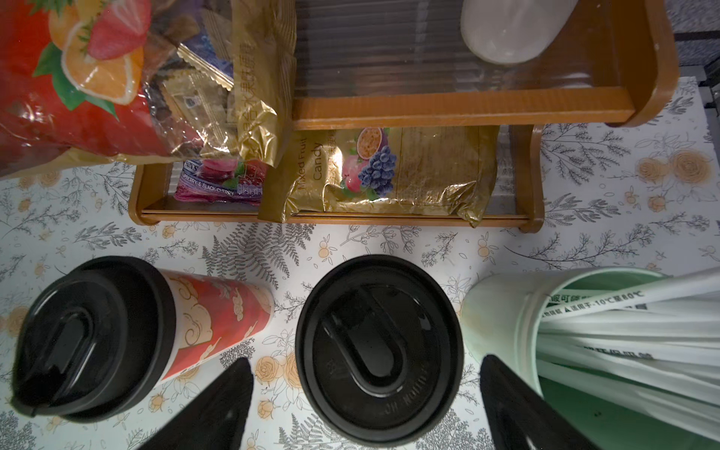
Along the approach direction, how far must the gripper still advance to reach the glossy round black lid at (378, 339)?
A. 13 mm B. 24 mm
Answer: B
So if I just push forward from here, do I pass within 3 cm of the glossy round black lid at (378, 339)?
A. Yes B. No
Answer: A
